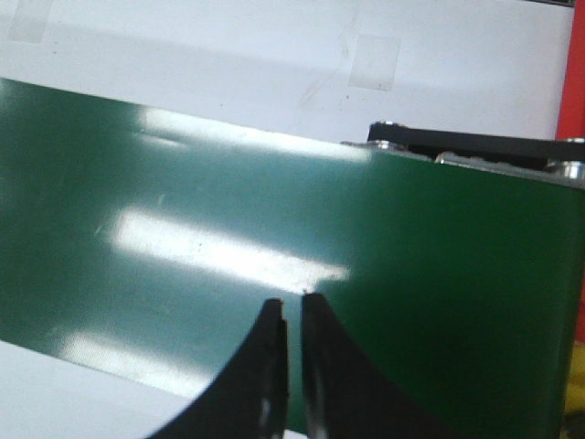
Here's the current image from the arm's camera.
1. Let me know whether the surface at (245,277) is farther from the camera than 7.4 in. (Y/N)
Y
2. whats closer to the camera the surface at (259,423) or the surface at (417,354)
surface at (259,423)
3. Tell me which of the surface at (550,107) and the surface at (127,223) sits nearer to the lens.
surface at (127,223)
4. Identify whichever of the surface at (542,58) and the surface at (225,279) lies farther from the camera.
surface at (542,58)
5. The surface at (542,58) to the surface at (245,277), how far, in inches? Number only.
9.7
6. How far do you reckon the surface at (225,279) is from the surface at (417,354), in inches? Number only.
4.0
